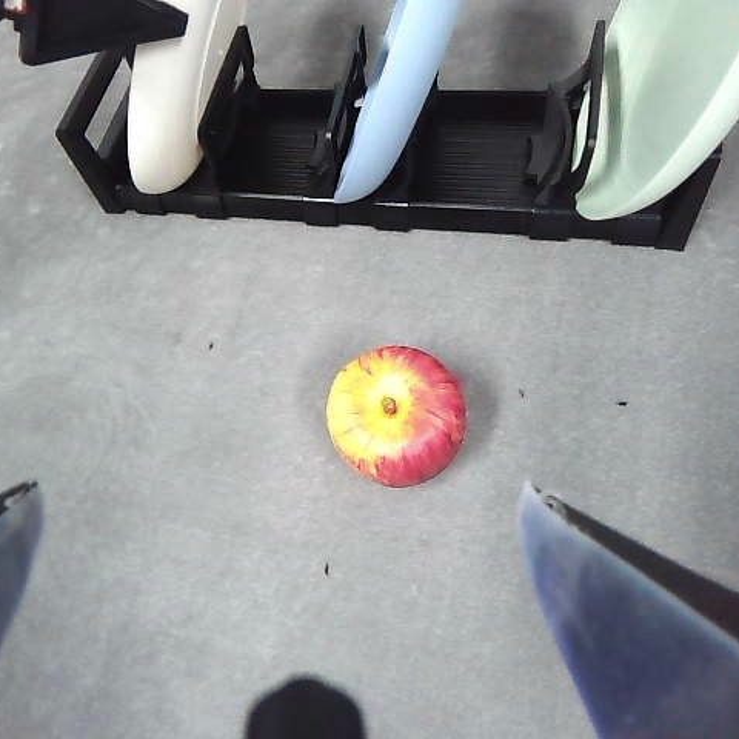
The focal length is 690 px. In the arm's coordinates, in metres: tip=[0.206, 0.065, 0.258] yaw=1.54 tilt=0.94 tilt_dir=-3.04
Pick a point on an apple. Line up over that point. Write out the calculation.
Apple: at (394, 414)
Where the gripper would land: (383, 683)
Error right in the picture ≈ 0.017 m
Error up in the picture ≈ 0.114 m
Picture right, in the arm's axes = (cos(yaw), sin(yaw)) = (cos(1.54), sin(1.54)) = (0.031, 1.000)
Picture up, in the arm's axes = (-sin(yaw), cos(yaw)) = (-1.000, 0.031)
Move = error right × picture right + error up × picture up = 0.017 × (0.031, 1.000) + 0.114 × (-1.000, 0.031) = (-0.113, 0.021) m
Goal = tip + move = (0.206, 0.065) + (-0.113, 0.021) = (0.093, 0.086) m
Length of the move = √((-0.113)² + 0.021²) = 0.115 m
Already lined up (within 0.02 m)? 0.115 ≥ 0.02, so no
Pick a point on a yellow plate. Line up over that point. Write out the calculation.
Yellow plate: at (177, 93)
Where the gripper would land: (383, 683)
Error right in the picture ≈ -0.087 m
Error up in the picture ≈ 0.283 m
Picture right, in the arm's axes = (cos(yaw), sin(yaw)) = (cos(1.54), sin(1.54)) = (0.031, 1.000)
Picture up, in the arm's axes = (-sin(yaw), cos(yaw)) = (-1.000, 0.031)
Move = error right × picture right + error up × picture up = -0.087 × (0.031, 1.000) + 0.283 × (-1.000, 0.031) = (-0.286, -0.078) m
Goal = tip + move = (0.206, 0.065) + (-0.286, -0.078) = (-0.080, -0.013) m
Length of the move = √((-0.286)² + (-0.078)²) = 0.296 m
Already lined up (within 0.02 m)? 0.296 ≥ 0.02, so no
